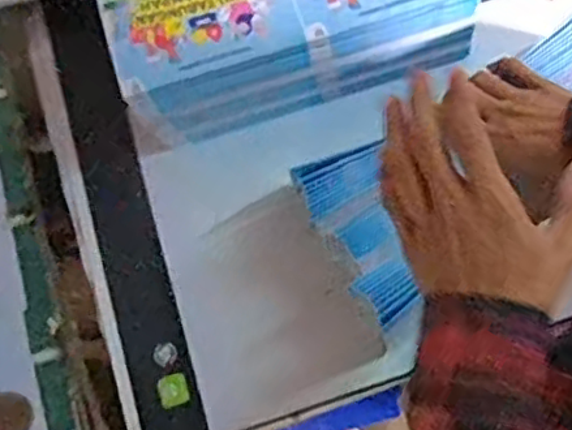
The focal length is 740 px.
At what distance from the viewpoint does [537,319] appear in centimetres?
39.9

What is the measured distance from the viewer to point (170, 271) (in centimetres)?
70.9

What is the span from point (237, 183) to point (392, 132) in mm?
304

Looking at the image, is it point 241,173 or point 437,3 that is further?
point 241,173

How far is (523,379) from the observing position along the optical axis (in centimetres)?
37.5

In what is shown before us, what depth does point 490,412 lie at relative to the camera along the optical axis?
14.83 inches

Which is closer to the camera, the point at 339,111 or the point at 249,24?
the point at 249,24

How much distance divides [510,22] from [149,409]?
1.663 ft

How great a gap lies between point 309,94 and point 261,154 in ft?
0.253

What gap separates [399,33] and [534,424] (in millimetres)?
368

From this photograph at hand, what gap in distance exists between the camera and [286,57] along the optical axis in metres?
0.619

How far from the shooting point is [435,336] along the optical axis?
40.5 cm

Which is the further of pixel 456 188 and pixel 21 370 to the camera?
pixel 21 370

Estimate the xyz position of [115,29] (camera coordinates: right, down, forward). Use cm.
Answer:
(-13.9, -15.4, 62.2)

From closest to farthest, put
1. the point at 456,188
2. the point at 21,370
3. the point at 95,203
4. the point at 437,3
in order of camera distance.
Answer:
1. the point at 456,188
2. the point at 437,3
3. the point at 21,370
4. the point at 95,203

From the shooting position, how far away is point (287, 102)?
0.695 metres

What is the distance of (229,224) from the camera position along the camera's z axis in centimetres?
71.6

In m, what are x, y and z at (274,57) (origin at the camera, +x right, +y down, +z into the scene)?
(-0.009, -0.131, 0.615)

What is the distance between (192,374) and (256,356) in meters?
0.059

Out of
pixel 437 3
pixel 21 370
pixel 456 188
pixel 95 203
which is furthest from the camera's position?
pixel 95 203

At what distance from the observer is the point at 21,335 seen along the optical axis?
67.9 cm

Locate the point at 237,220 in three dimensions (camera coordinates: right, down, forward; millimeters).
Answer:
(-45, 5, 717)

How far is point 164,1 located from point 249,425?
0.374 m
